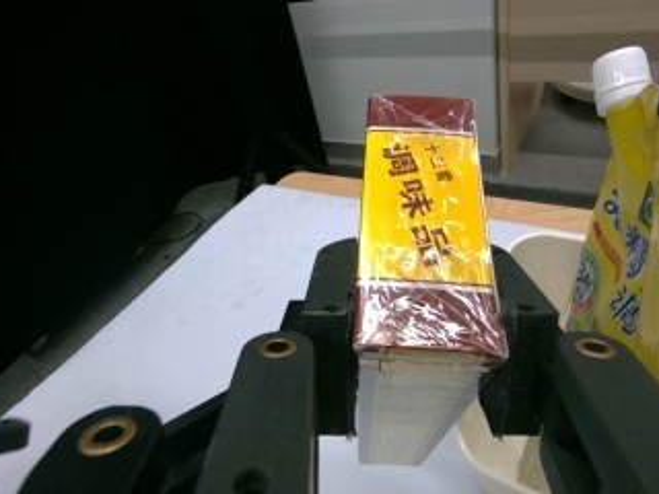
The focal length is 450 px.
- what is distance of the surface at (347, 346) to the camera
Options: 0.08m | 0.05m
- 0.08m
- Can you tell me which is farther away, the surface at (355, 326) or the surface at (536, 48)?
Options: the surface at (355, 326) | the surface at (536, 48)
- the surface at (536, 48)
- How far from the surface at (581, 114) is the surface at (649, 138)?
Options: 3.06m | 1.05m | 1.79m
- 1.79m
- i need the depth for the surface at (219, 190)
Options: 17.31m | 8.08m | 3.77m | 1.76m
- 1.76m
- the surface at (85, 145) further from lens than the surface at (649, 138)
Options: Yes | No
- Yes
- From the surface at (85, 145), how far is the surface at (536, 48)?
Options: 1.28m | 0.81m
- 1.28m
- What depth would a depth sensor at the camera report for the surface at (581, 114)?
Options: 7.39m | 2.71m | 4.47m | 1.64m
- 1.64m
